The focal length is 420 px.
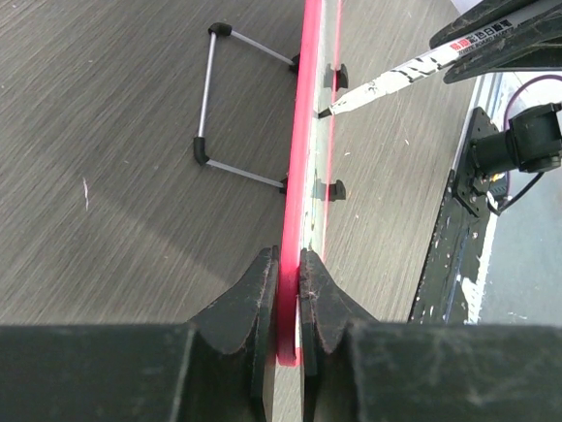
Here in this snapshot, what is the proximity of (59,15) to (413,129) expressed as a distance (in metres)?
0.451

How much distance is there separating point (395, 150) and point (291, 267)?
0.471 m

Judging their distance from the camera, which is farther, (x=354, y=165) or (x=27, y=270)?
(x=354, y=165)

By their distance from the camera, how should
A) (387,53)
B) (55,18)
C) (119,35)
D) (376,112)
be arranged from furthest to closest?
1. (387,53)
2. (376,112)
3. (119,35)
4. (55,18)

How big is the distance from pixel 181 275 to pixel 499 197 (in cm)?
56.8

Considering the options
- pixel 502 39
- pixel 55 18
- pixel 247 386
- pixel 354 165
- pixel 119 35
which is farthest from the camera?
pixel 354 165

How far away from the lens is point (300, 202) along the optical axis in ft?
0.432

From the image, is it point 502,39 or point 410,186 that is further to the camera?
point 410,186

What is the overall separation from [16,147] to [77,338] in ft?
1.072

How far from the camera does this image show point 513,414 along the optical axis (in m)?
0.029

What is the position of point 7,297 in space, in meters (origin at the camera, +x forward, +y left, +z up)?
(0.285, 0.184, -0.058)

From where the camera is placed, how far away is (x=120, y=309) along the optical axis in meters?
0.325

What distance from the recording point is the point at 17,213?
298 millimetres

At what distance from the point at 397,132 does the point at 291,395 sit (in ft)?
1.203

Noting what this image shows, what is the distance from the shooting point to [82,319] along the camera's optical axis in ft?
1.012

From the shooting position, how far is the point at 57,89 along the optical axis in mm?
329

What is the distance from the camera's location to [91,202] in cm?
32.8

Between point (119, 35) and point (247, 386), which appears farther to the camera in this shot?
point (119, 35)

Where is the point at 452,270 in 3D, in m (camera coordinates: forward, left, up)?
(0.580, -0.240, -0.083)

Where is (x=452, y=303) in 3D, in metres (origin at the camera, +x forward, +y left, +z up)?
(0.563, -0.235, -0.125)

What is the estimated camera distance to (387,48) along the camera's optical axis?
598mm

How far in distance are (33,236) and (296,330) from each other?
253mm

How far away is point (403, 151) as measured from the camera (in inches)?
22.53
